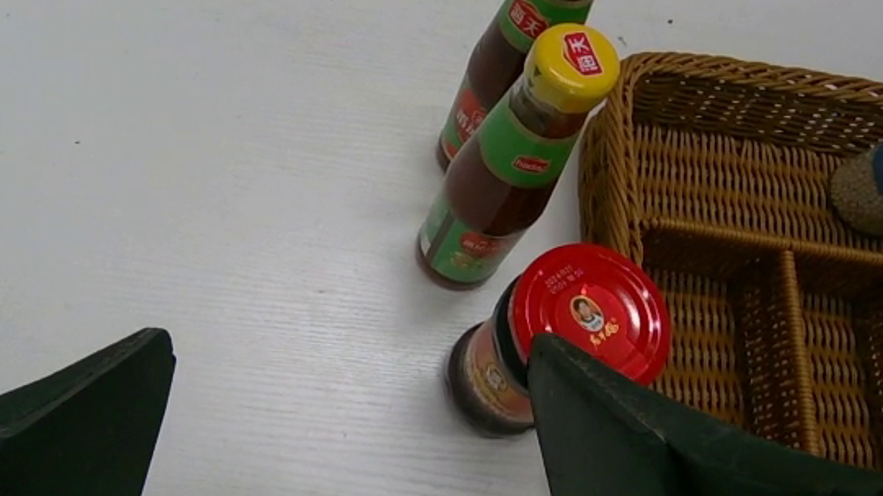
To bring the tool in line with the yellow-capped bottle at column 503, row 177, nudge it right.
From the fingertips, the nearer of the wicker tray at column 710, row 154 and the red-lidded jar at column 583, row 292 is the red-lidded jar.
Along where the gripper points, the separation between its tips and the yellow-capped bottle at column 503, row 177 is 131 mm.
